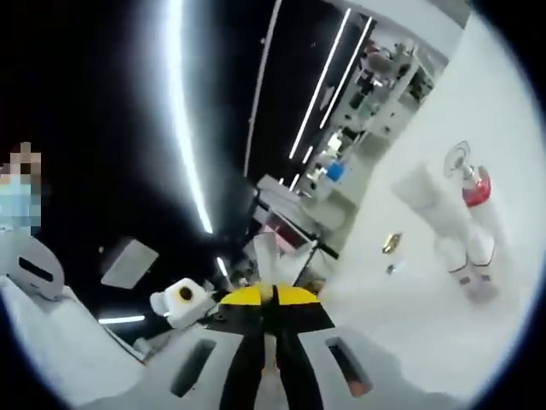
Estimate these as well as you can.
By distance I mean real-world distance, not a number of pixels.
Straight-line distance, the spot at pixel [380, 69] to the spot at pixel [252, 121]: 2.95 meters.
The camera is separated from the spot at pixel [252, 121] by 3.01 meters.
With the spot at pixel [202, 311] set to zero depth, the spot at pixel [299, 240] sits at 0.59 meters.
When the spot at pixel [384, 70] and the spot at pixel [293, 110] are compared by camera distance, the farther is the spot at pixel [293, 110].
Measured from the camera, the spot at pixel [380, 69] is 2.37 meters away.
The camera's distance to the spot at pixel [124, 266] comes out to 1.94 meters.
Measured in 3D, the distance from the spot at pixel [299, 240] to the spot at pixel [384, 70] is 3.90 meters.
